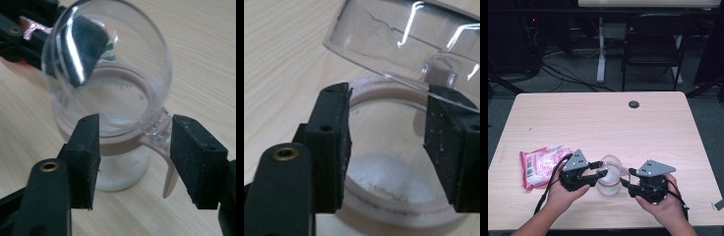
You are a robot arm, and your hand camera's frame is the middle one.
The lid at (438, 54) is how far from the surface at (291, 161)? No need to be exact. 5 centimeters
Which is at a greater distance from the camera, the lid at (438, 54) or the surface at (277, 105)? the surface at (277, 105)
Quick one: depth of the surface at (449, 213)? No need to be exact. 11 centimeters
Out of the surface at (451, 28) and the surface at (472, 235), which one is the farther away? the surface at (472, 235)
what depth is the surface at (261, 88) at
No need to be exact. 27 centimeters
Tell me how far into the scene the surface at (281, 196) sits, measured from the camera. No need to be exact. 6 centimeters
Find the depth of the surface at (291, 161). No need to be exact. 7 centimeters
